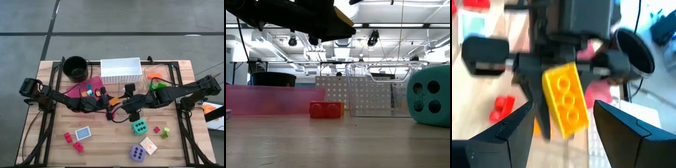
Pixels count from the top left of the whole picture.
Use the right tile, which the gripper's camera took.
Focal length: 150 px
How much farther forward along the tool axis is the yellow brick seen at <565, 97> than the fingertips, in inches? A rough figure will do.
1 in

